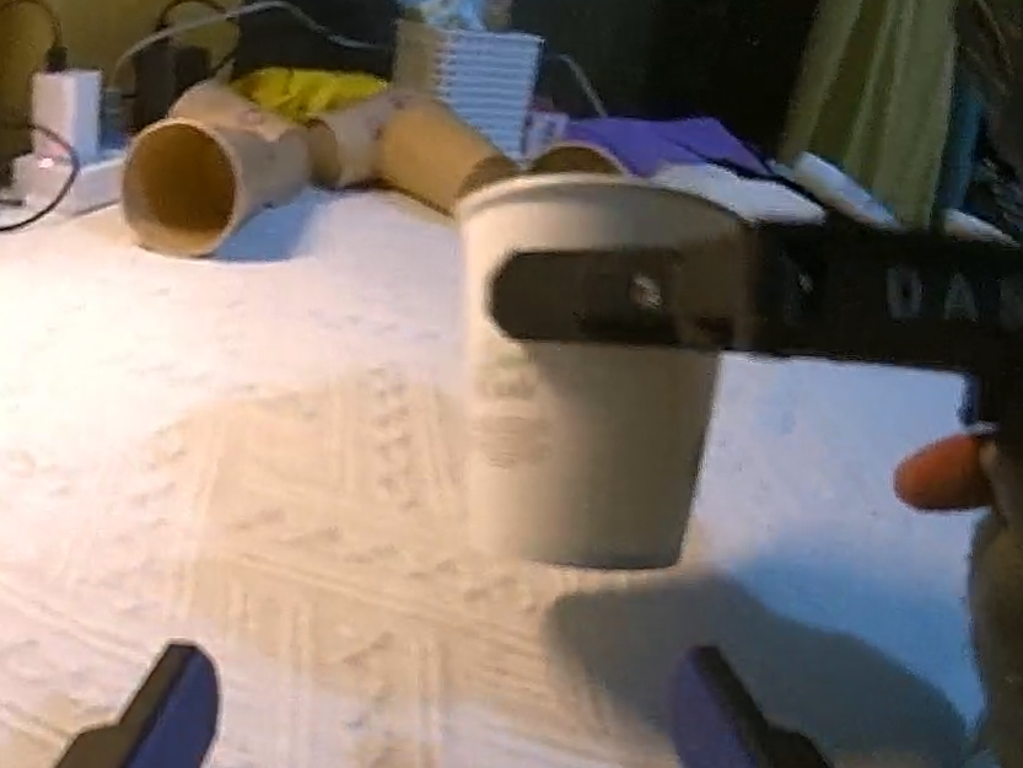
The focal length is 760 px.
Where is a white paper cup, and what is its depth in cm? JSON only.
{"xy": [588, 440], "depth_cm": 14.6}
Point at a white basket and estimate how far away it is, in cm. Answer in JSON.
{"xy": [479, 74], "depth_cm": 55.7}
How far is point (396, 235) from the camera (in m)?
0.433
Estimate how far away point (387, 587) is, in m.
0.205
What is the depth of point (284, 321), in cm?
32.3
